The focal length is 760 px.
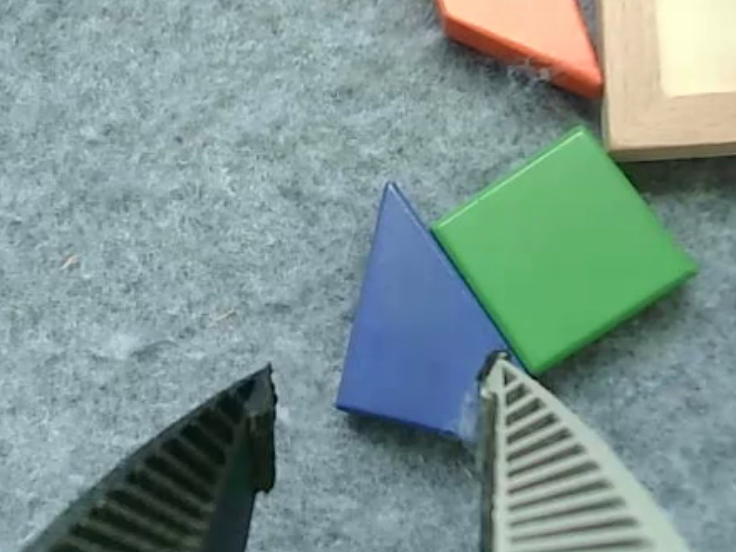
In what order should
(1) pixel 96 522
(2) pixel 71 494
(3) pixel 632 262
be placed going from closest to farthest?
(1) pixel 96 522 → (3) pixel 632 262 → (2) pixel 71 494

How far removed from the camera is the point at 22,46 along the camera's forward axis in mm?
184

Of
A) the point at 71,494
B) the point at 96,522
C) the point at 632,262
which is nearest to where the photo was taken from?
the point at 96,522

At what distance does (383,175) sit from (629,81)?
5.1 centimetres

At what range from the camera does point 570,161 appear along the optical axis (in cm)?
14.6

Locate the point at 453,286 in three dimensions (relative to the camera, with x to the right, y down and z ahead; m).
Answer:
(0.016, 0.002, 0.145)

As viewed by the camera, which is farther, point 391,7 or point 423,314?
point 391,7

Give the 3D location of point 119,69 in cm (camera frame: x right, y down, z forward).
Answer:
(-5.9, -4.9, 17.8)

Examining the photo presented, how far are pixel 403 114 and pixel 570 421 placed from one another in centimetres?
8.2

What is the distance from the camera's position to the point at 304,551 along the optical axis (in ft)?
0.50

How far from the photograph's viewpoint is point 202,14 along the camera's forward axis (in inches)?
6.94

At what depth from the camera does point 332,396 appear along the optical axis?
15.6 centimetres

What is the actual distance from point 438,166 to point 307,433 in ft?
0.20

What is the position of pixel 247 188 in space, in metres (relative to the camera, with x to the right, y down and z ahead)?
(-0.027, -0.019, 0.167)

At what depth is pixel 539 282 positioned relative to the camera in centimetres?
14.3

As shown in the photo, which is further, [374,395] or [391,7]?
[391,7]

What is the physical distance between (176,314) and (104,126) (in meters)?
0.05

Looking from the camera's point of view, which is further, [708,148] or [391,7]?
[391,7]

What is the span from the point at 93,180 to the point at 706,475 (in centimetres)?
14.2

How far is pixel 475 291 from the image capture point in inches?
5.70

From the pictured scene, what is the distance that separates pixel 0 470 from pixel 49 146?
0.08 metres

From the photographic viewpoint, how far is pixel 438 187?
0.16 meters

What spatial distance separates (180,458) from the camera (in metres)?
0.10
